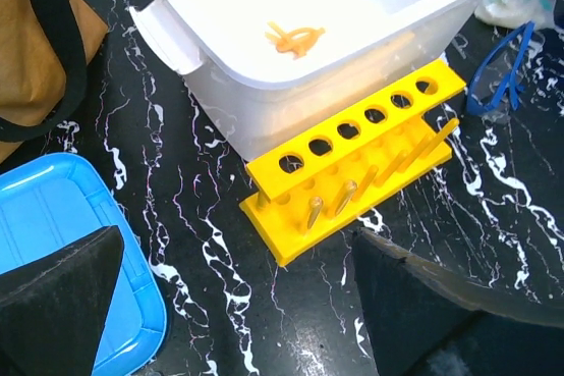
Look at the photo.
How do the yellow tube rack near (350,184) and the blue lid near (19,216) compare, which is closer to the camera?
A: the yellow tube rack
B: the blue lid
A
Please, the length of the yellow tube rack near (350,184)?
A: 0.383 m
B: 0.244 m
B
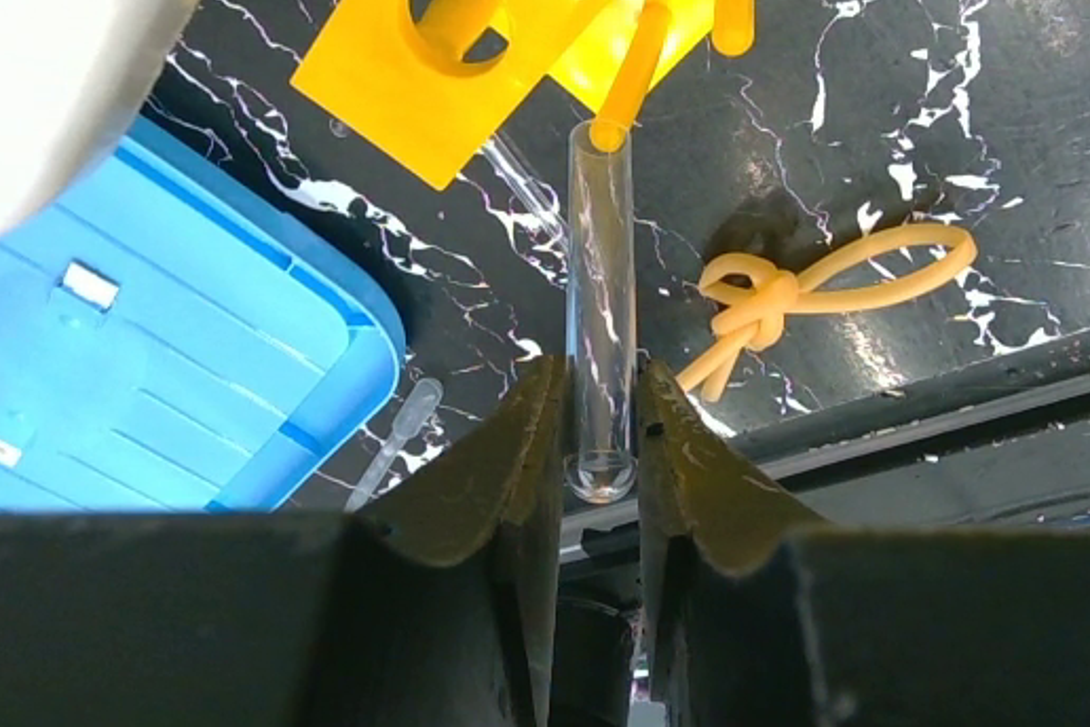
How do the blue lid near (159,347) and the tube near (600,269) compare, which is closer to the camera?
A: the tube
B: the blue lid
A
